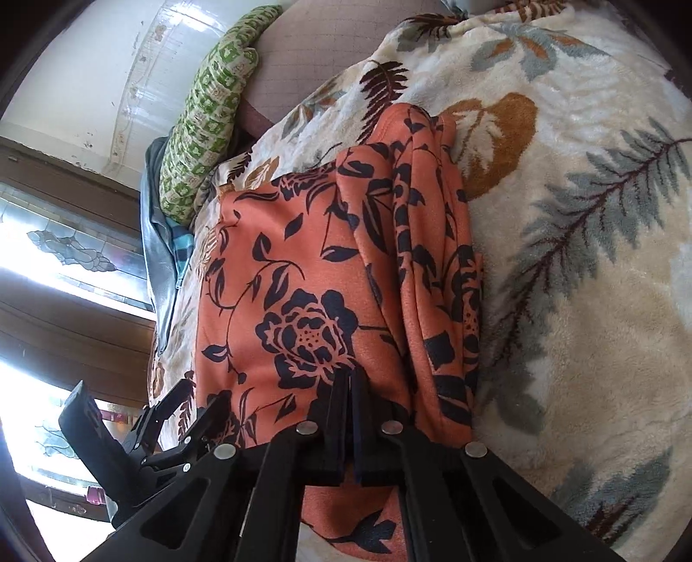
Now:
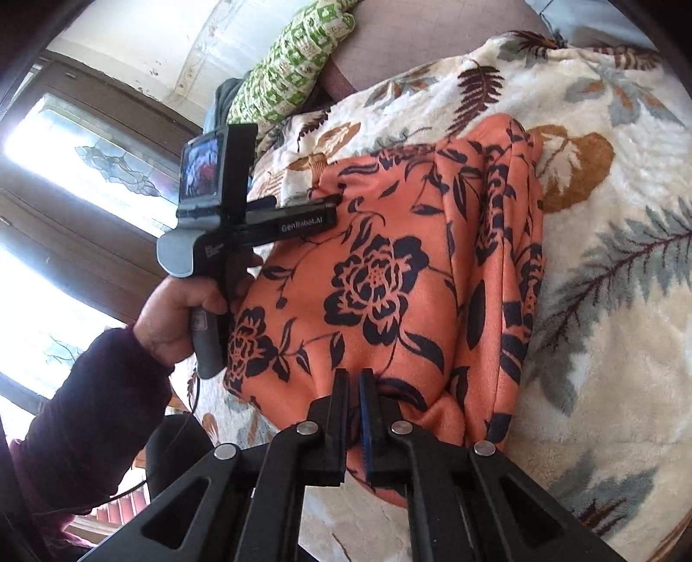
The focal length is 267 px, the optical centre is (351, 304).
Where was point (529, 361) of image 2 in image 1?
[483, 381]
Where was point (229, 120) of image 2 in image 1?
[162, 181]
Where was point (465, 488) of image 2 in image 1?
on the gripper
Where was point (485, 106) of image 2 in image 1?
[391, 103]
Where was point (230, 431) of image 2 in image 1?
hidden
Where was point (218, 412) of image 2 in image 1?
hidden
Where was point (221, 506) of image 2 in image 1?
on the gripper
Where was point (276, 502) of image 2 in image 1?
on the gripper
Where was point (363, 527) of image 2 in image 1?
out of view
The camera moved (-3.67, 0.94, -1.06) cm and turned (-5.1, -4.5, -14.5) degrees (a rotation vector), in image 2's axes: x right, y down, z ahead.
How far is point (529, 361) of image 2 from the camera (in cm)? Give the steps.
Match in image 1: (483, 381)
Lens distortion: too large to triangulate
Depth ~ 11.1 cm
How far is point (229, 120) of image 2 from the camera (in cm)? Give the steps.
Match in image 1: (162, 181)
Lens distortion: too large to triangulate
Depth ~ 55.0 cm
